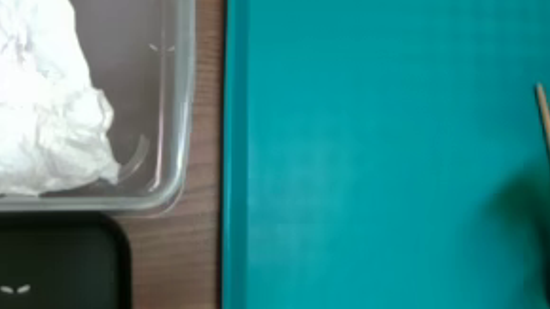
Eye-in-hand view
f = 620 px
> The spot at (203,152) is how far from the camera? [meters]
Roughly 0.395 m.
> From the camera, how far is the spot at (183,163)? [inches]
Roughly 14.5 in.
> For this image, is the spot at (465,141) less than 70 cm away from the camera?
Yes.
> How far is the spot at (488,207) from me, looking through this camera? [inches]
Roughly 16.6 in.
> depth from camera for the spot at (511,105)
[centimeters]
Roughly 43.4 cm.
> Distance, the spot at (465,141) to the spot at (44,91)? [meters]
Roughly 0.274 m.
